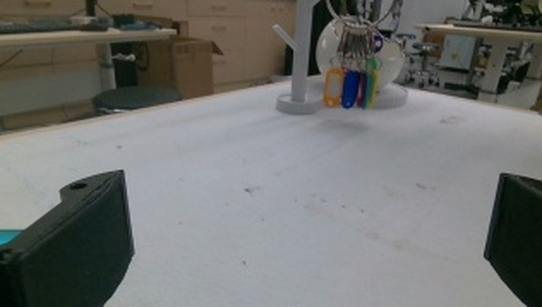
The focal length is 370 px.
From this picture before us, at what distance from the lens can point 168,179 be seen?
309mm

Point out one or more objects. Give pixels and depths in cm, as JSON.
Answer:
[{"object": "tags", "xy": [350, 86], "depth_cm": 50.7}]

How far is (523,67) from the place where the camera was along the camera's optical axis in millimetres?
2691

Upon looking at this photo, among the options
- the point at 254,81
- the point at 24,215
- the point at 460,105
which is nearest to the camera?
the point at 24,215

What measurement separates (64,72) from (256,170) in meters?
1.93

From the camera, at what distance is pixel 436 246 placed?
0.23m

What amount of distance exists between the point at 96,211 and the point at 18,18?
8.520 feet

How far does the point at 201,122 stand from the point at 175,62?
190.0 centimetres

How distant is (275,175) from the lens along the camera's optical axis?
0.32 meters

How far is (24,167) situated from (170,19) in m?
2.00

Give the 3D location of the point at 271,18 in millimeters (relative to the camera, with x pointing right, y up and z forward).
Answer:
(8, 1169, 3257)

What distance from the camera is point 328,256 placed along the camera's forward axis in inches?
8.73

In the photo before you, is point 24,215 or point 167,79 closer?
point 24,215

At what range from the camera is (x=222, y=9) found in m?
2.92

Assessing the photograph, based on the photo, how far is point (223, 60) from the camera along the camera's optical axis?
306.4cm

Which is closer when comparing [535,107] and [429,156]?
[429,156]

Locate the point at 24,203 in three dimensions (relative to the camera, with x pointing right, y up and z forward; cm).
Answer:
(-17.5, -3.6, 26.2)

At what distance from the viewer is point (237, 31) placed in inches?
120.87
